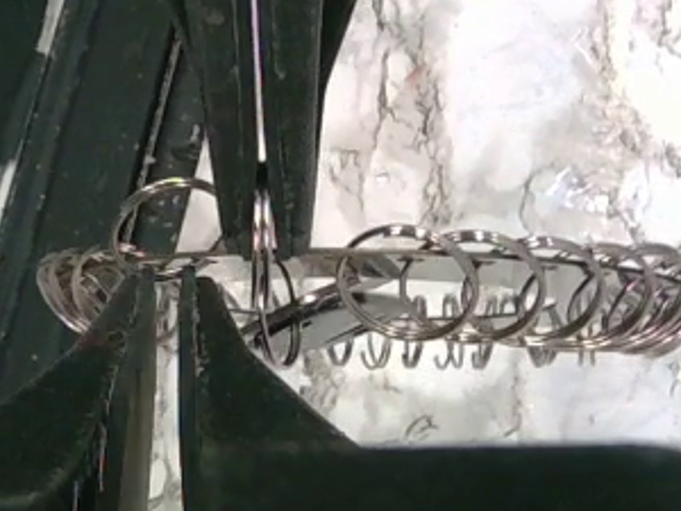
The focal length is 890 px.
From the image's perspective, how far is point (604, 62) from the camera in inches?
15.82

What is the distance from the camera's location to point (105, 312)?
126mm

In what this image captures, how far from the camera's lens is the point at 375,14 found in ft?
1.373

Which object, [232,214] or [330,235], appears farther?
[330,235]

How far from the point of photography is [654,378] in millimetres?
378

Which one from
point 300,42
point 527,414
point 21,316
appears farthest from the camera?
point 21,316

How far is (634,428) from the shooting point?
375 millimetres

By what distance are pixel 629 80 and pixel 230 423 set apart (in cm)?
35.1

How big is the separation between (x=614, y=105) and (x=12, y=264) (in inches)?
11.17

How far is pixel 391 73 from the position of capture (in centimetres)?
41.2

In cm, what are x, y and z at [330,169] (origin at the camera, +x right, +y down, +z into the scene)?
(-0.5, -3.9, 40.8)

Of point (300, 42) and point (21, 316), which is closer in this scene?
point (300, 42)

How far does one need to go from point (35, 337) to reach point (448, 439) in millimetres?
193

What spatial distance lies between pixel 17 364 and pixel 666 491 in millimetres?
411

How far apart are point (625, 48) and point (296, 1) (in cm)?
32.0

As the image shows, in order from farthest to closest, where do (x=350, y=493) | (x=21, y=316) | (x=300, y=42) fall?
1. (x=21, y=316)
2. (x=300, y=42)
3. (x=350, y=493)

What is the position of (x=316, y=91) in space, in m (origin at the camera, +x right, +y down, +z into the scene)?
(-0.003, -0.023, 0.123)

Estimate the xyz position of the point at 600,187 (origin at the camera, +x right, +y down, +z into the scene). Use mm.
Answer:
(108, -29, 393)

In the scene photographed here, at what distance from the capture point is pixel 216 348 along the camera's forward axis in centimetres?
11.1

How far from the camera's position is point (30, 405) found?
3.58 inches

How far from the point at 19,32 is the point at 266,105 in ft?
1.193

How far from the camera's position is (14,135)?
42.7cm

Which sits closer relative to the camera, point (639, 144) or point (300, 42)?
point (300, 42)
